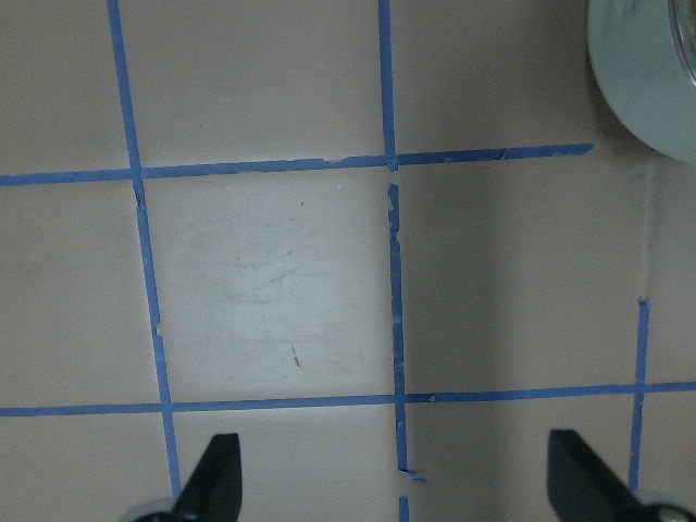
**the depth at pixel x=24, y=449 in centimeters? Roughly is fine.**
Roughly 53cm from the viewpoint.

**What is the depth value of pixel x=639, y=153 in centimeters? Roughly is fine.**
About 46cm from the camera.

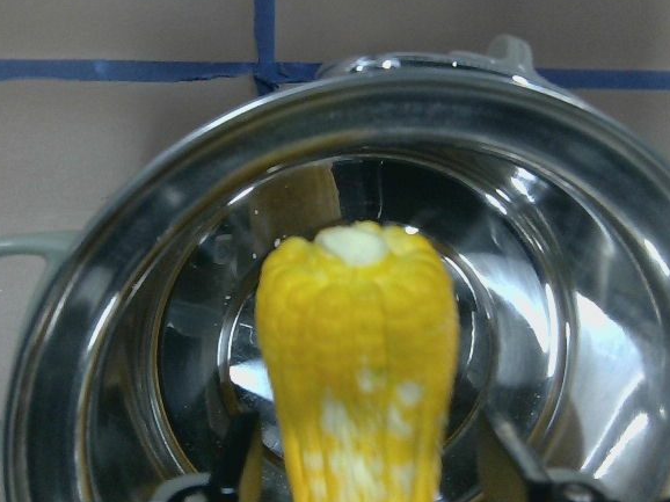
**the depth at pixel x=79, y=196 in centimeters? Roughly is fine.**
Roughly 26cm from the viewpoint.

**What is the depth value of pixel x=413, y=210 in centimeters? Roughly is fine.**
About 24cm from the camera.

